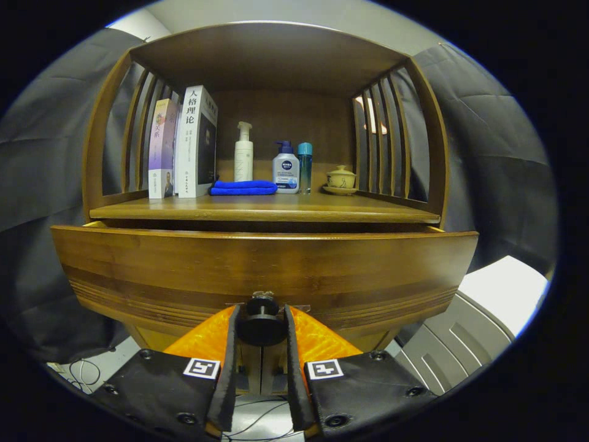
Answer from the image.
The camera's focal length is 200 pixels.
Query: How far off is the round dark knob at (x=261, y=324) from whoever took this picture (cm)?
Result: Approximately 11.2 centimeters.
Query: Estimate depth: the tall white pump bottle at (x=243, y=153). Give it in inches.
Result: It's roughly 16.4 inches from the lens.
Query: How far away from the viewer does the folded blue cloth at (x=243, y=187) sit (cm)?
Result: Maybe 37.9 centimeters.
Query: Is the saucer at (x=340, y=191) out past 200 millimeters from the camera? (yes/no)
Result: Yes.
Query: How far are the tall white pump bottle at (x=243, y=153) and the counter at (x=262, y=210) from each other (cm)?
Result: Estimated: 26.8 centimeters.
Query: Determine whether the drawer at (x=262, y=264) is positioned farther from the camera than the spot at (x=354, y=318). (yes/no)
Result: No.
